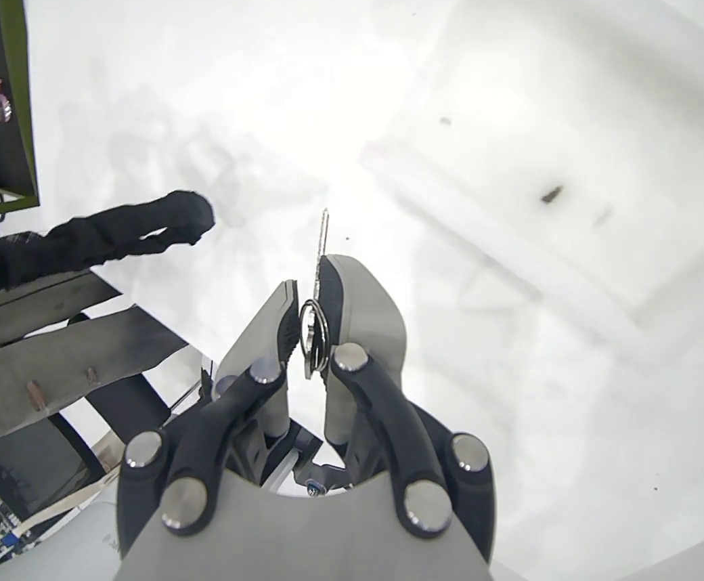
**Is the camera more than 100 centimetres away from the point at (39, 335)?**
no

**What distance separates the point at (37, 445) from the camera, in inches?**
40.4

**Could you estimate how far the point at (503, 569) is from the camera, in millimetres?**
421

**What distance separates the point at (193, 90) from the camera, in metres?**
0.314

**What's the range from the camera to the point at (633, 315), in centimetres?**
26.4

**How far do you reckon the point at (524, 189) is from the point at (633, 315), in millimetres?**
133

